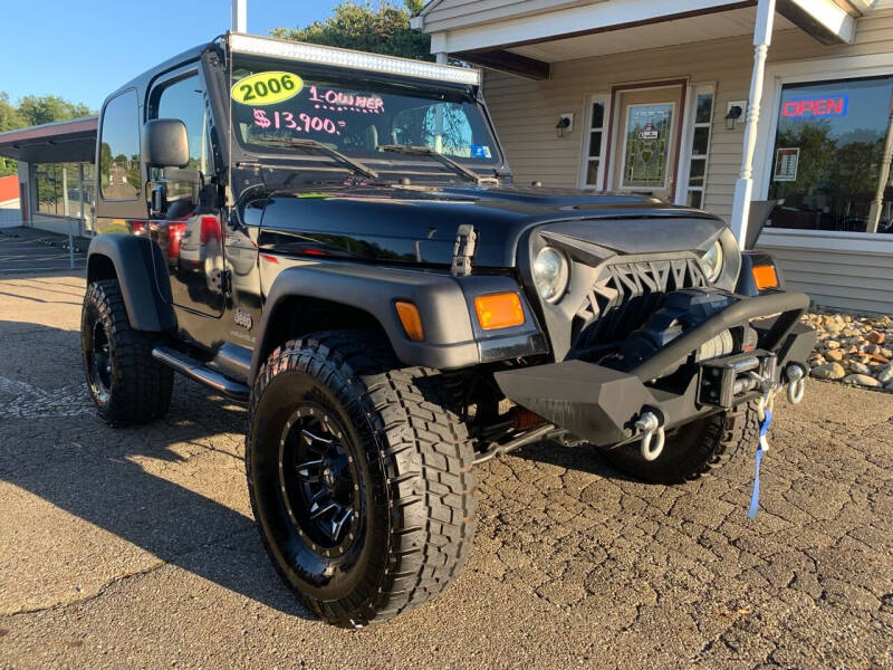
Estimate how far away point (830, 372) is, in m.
5.62
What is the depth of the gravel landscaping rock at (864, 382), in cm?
544.9
